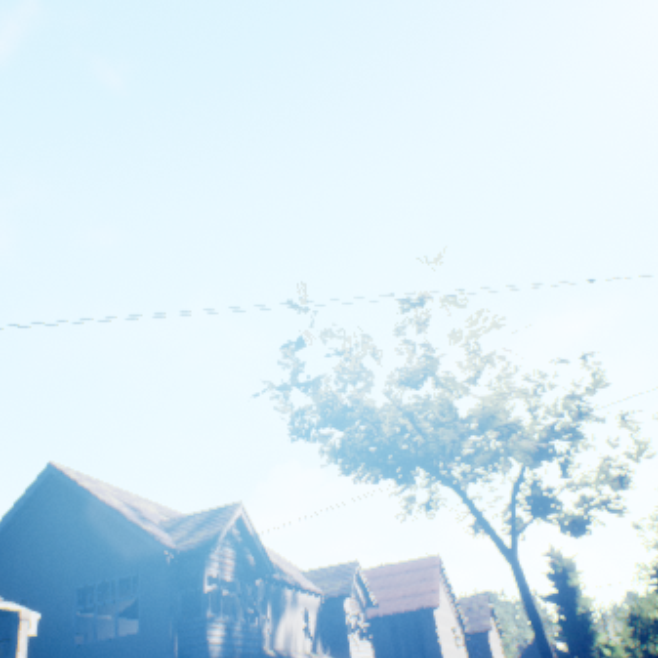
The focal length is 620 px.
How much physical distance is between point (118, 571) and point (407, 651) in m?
28.8

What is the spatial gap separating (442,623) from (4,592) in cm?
3283

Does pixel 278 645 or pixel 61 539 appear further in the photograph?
pixel 278 645

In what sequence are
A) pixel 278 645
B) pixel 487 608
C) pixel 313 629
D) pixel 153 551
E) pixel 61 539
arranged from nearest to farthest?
pixel 153 551 < pixel 61 539 < pixel 278 645 < pixel 313 629 < pixel 487 608

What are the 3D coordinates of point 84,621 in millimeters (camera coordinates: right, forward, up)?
(-12362, 29802, -14872)

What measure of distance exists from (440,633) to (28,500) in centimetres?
3170

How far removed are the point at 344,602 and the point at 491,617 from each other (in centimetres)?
4834

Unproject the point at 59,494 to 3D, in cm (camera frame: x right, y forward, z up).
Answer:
(-1094, 2415, -682)

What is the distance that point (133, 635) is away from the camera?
20.3m

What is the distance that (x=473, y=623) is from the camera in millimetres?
68258

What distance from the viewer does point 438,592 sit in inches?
1773

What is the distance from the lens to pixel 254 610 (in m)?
23.9

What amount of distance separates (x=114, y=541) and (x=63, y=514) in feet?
9.59

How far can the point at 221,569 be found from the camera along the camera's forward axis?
72.9ft

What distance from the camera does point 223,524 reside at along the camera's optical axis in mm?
22389

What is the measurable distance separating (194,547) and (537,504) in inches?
634

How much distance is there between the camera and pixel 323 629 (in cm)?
3228

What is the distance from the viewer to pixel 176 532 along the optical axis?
23.2 m

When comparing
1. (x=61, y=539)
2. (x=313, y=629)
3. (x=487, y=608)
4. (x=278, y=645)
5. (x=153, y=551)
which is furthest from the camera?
(x=487, y=608)

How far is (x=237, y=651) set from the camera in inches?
844

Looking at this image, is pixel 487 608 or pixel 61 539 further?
pixel 487 608

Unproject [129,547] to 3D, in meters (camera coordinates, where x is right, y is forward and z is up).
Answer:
(-7.35, 21.94, -8.11)
